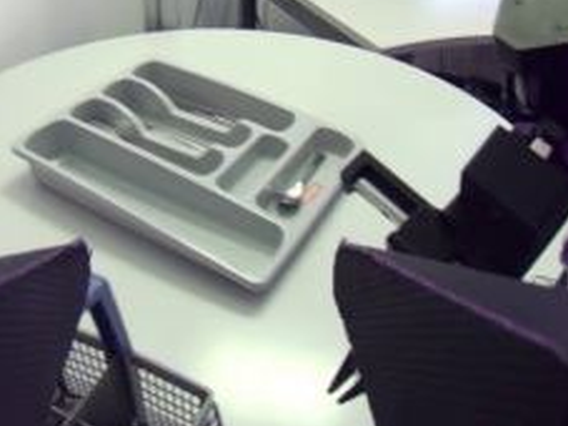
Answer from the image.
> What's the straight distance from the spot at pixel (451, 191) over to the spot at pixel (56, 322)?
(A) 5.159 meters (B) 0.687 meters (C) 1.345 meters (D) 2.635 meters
(B)
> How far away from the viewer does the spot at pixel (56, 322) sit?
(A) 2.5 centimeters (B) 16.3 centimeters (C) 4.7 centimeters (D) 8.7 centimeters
(D)
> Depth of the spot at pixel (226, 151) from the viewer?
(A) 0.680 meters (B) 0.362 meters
(A)
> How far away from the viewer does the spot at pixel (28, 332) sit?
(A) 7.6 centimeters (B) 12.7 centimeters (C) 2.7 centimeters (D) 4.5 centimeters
(A)
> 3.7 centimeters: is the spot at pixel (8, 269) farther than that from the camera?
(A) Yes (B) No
(A)
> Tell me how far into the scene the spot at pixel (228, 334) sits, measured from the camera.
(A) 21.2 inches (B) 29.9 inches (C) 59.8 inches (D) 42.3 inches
(A)
